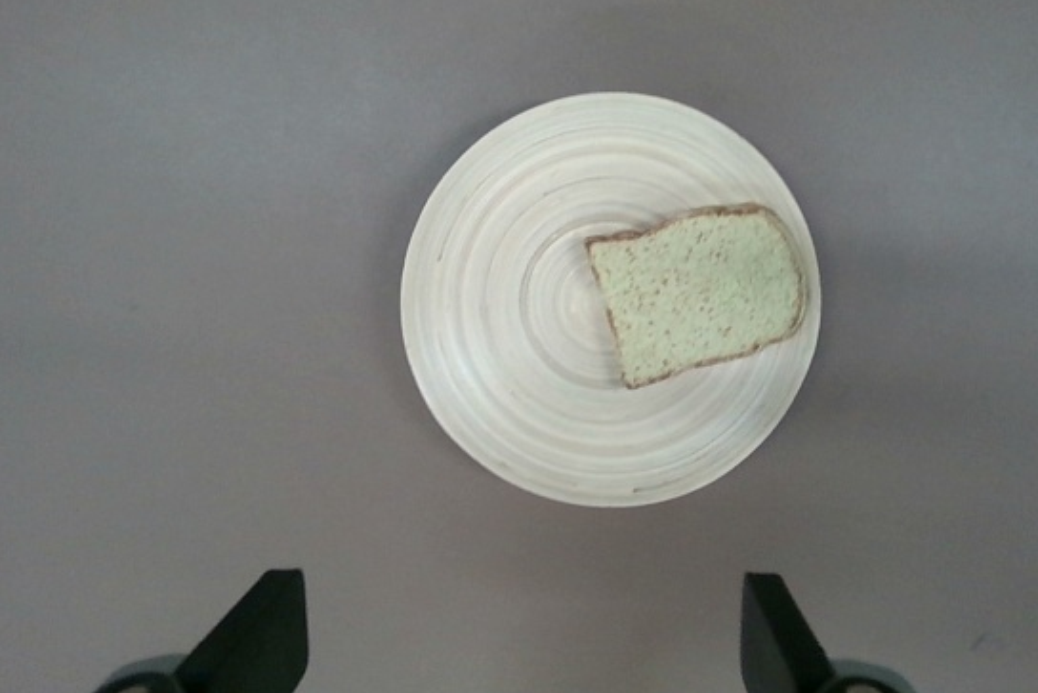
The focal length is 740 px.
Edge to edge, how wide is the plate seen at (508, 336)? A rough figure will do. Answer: 30 centimetres
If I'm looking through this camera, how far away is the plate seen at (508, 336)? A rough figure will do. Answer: 56 centimetres
